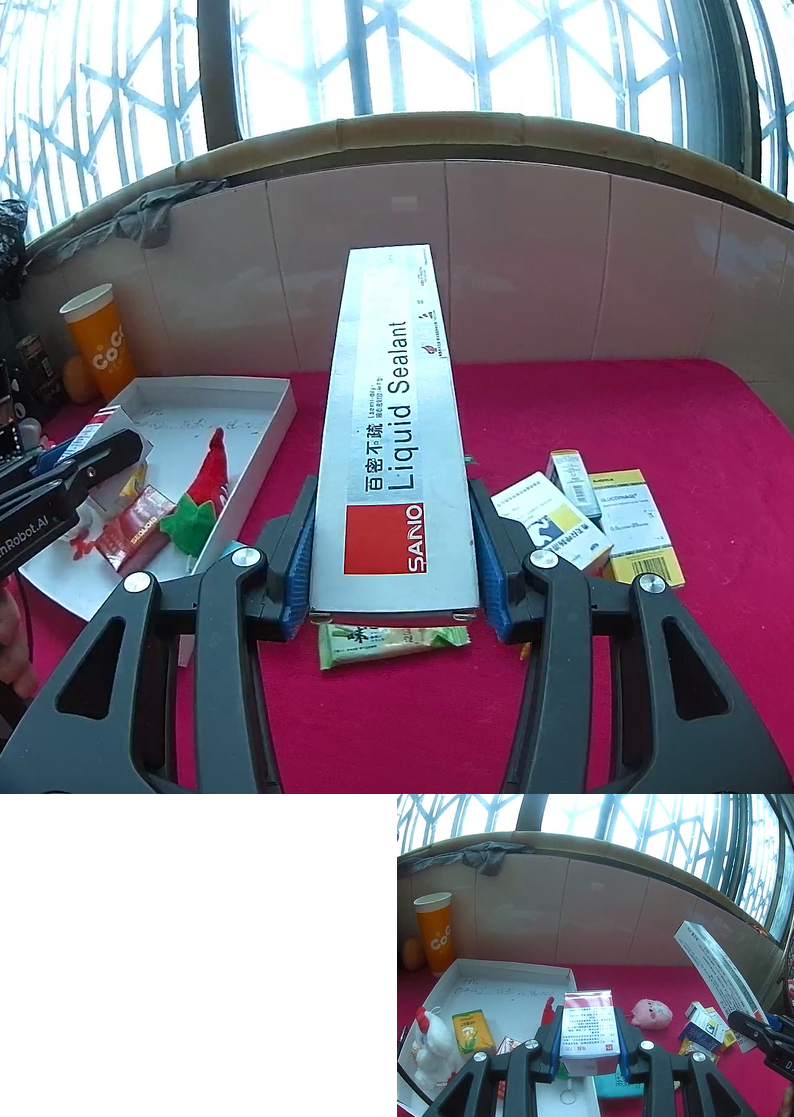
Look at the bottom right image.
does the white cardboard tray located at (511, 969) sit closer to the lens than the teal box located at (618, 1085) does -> no
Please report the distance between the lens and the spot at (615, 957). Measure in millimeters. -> 472mm
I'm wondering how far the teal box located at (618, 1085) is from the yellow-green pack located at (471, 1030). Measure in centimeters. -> 20.0cm
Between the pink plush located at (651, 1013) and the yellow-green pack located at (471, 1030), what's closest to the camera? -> the yellow-green pack
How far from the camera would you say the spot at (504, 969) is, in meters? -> 0.315m
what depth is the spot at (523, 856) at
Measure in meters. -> 0.291m
